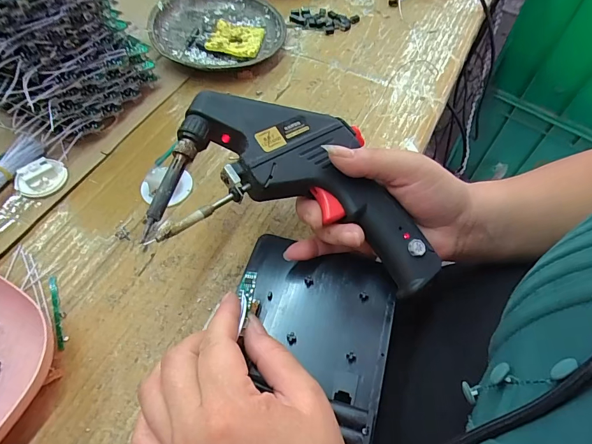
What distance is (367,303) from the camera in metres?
0.27

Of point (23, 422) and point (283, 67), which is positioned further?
point (283, 67)

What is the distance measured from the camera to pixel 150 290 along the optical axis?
27.7cm

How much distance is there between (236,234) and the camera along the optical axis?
305mm

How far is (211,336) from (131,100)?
0.27 metres

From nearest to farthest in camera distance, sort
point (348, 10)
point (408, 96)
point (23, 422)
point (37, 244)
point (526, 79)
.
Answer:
point (23, 422), point (37, 244), point (408, 96), point (348, 10), point (526, 79)

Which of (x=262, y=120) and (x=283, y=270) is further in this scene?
(x=283, y=270)

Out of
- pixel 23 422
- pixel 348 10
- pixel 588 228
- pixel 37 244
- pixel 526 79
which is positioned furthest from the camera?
pixel 526 79

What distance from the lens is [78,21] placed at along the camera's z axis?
0.31 m

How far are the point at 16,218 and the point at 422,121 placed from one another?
1.209 ft

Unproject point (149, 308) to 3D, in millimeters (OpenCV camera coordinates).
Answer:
(-104, 62, 269)

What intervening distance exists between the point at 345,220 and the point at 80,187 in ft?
0.77

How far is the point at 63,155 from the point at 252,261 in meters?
0.20

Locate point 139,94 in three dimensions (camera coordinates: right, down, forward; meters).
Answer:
(-0.153, -0.125, 0.374)

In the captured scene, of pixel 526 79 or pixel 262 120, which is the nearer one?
pixel 262 120

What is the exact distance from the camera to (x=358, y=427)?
0.21 meters

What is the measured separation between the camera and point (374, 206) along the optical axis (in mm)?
249

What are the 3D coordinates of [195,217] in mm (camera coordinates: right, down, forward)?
(-58, -2, 218)

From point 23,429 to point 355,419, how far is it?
7.78 inches

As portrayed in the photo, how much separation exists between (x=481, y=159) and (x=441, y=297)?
1.07 metres

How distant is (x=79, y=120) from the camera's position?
1.089 feet

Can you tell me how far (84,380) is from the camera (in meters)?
0.24

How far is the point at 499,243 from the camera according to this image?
27.4 centimetres
